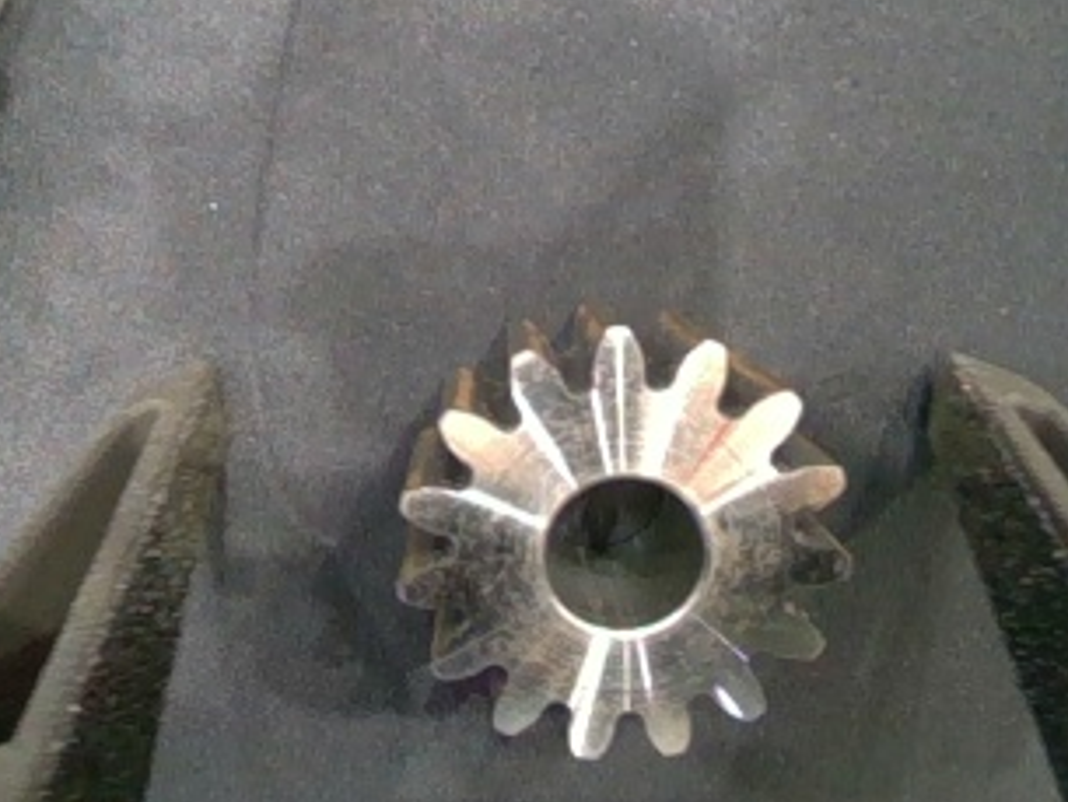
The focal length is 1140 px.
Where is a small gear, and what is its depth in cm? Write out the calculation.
Position in the image: (621, 548)
Opposite edges: (625, 327), (625, 712)
Size in the image = 712 - 327 = 385 px
Actual size ≈ 3.6 cm
Depth = focal length × actual size / size in the image = 1140 × 3.6 / 385 = 10.7 cm
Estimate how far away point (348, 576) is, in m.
0.13
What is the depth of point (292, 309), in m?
0.12
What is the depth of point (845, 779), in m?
0.14
